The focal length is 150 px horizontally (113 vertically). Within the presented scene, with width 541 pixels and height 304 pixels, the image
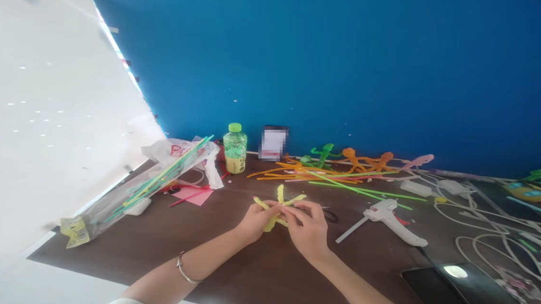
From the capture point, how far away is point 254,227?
10.77 inches

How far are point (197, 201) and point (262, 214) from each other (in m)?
0.19

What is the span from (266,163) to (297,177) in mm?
118

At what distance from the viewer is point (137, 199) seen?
30.8 cm

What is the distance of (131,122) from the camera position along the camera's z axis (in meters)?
0.38

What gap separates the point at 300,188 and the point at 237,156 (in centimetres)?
22.4

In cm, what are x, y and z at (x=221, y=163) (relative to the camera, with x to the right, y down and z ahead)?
(-16.1, 5.0, 47.7)

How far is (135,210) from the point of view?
11.43 inches

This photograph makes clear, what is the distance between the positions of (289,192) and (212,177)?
224mm

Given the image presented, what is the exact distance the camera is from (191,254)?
0.718ft

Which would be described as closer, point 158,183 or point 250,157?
point 158,183

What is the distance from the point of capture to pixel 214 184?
1.221ft

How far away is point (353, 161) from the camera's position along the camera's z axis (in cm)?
54.8

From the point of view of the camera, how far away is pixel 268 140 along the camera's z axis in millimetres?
478

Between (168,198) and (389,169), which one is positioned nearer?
(168,198)

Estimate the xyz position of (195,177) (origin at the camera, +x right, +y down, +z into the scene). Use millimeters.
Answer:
(-229, 104, 430)

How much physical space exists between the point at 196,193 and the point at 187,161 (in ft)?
0.39

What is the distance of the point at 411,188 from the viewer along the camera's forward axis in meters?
0.52

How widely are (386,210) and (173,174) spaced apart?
54.3cm

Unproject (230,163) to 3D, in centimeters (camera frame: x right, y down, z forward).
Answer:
(-11.6, 4.5, 43.1)
